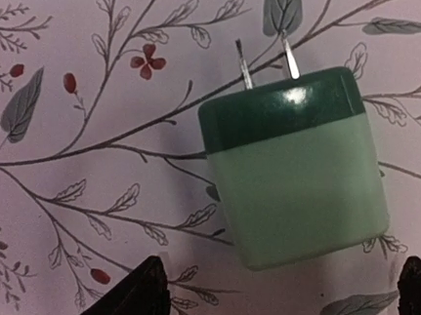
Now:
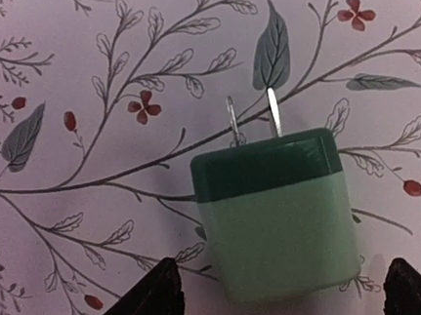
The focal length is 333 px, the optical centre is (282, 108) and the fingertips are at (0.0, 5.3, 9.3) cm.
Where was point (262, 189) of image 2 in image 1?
[278, 134]
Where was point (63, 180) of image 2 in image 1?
[64, 147]
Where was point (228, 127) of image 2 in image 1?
[238, 76]
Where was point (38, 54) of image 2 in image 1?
[36, 18]
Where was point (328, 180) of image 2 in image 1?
[350, 123]
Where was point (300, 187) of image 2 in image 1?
[319, 132]
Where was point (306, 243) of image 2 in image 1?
[328, 195]
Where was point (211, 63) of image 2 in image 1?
[218, 12]
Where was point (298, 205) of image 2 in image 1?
[317, 152]
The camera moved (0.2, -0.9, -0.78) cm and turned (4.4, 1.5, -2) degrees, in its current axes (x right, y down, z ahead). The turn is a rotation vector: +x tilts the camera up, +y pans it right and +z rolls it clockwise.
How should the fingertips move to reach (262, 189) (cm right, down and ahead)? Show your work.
In image 1: (278, 134)
Lens distortion: small
With the camera's turn undone = (278, 134) rotated by (-4.4, -1.5, 2) degrees = (268, 160)
Disparity in y = 160 − 189 = -29 px
Pixels from centre = 160 − 108 = 52 px
Depth = (focal length × move down − pixels from centre × move ahead) / disparity = (333 × (-0.9) − 52 × (-0.78)) / (-29) = (-299.7 − (-40.56)) / (-29) = -259.14 / (-29) = 8.9 cm
Right of the camera = (x − centre x) × depth / focal length = (262 − 282) × 8.9 / 333 = -0.5 cm
Down from the camera = (y − centre y) × depth / focal length = (189 − 108) × 8.9 / 333 = 2.2 cm
Offset = (right, down, depth) − fingertips = (-0.5, 2.2, 8.9) − (0.0, 5.3, 9.3) = (-0.5, -3.1, -0.4) cm
Between the fingers? no
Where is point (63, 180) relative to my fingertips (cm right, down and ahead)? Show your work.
In image 1: (64, 147)
Lens distortion: too large to triangulate
Depth ≈ 10.7 cm
Right of the camera ≈ -8.5 cm
Down from the camera ≈ 2.8 cm
Offset = (right, down, depth) − fingertips = (-8.5, 2.8, 10.7) − (0.0, 5.3, 9.3) = (-8.5, -2.5, 1.4) cm
Between the fingers? no
